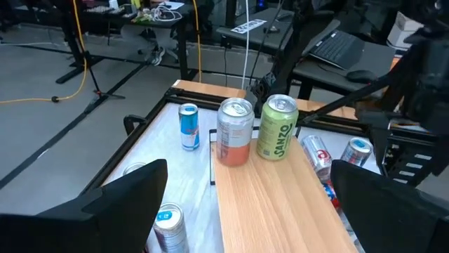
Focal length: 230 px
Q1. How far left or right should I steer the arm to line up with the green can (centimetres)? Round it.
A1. right: 8

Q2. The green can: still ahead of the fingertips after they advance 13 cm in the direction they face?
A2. Yes

